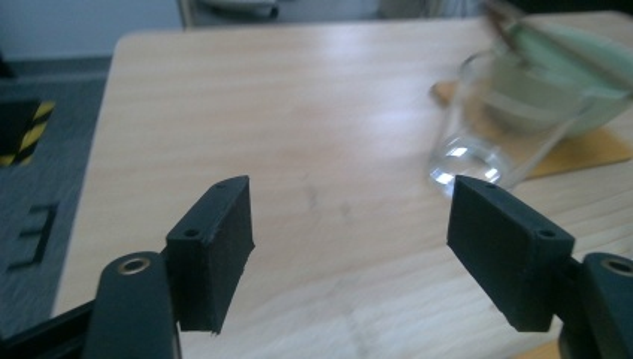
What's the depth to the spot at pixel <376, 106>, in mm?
It's roughly 312 millimeters from the lens.
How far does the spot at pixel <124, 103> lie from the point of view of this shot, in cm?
It's about 28.4 centimeters away.
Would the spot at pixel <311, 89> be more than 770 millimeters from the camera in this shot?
no
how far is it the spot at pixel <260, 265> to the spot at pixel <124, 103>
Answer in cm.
Looks like 20.2 centimeters.
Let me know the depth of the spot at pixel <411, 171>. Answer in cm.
25.7 centimeters or so.
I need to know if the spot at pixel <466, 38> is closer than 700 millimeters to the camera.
yes
